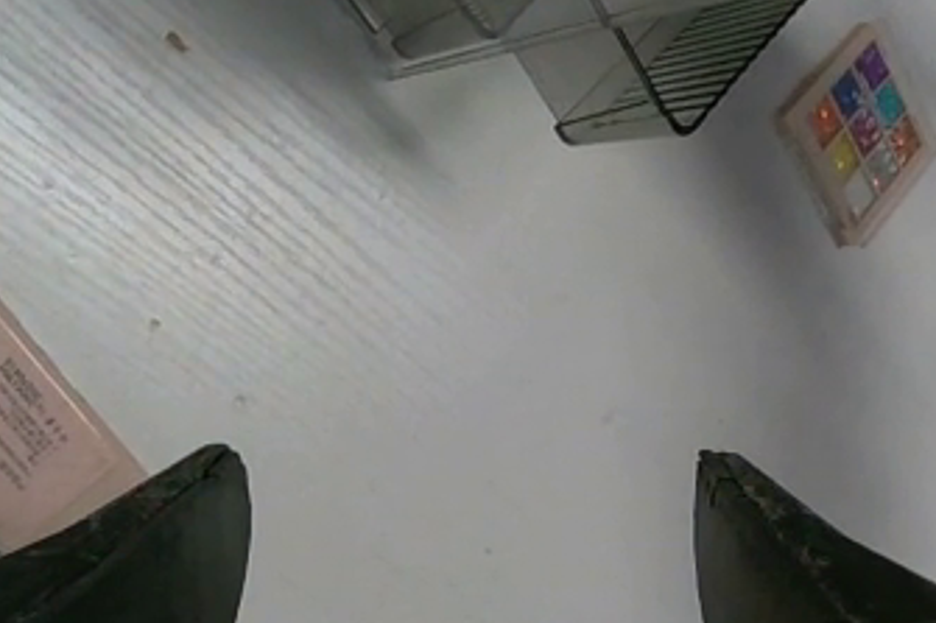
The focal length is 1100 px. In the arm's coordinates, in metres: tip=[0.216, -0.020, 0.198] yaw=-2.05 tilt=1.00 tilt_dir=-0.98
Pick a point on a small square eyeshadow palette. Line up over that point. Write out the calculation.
Small square eyeshadow palette: pixel (853, 129)
Going straight down, the gripper lands at: (81, 377)
Error right in the image ≈ 0.317 m
Error up in the image ≈ 0.094 m
Image right, in the arm's axes = (cos(yaw), sin(yaw)) = (cos(-2.05), sin(-2.05)) = (-0.461, -0.887)
Image up, in the arm's axes = (-sin(yaw), cos(yaw)) = (0.887, -0.461)
Move = error right · image right + error up · image up = 0.317 · (-0.461, -0.887) + 0.094 · (0.887, -0.461) = (-0.063, -0.325) m
Goal = tip + move = (0.216, -0.020) + (-0.063, -0.325) = (0.153, -0.345) m
Distance to move = √((-0.063)² + (-0.325)²) = 0.331 m
Lined up before the move (within 0.02 m)? 0.331 ≥ 0.02, so no
